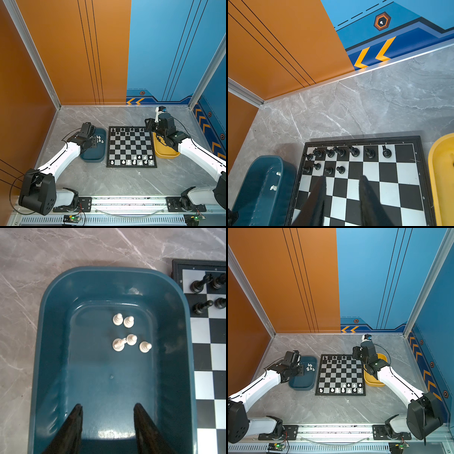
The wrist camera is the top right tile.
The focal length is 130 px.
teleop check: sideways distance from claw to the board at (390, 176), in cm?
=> Maybe 10.0 centimetres right.
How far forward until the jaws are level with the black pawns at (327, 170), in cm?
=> 15.0 centimetres along the approach axis.
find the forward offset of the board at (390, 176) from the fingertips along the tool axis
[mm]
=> Roughly 108 millimetres ahead of the tips.
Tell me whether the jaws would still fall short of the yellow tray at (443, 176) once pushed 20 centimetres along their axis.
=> no
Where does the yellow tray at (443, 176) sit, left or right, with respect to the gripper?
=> I'd say right.
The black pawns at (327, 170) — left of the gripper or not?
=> yes
